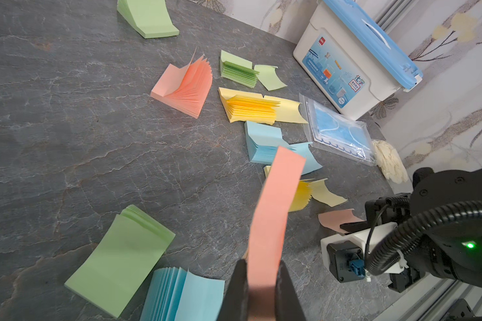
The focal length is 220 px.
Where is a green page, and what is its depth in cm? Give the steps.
Position in the image: (107, 279)
Opposite edges: (98, 244), (145, 277)
Size in pixels = sqrt((145 - 98)**2 + (277 - 244)**2) = 57 px
Actual size ~ 4.9 cm
Depth = focal length * actual size / size in pixels = 220 * 4.9 / 57 = 18.9 cm
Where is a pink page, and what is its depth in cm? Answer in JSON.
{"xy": [267, 231], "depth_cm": 8.2}
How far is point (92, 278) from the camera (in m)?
0.188
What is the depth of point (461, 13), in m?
0.650
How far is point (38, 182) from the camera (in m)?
0.213
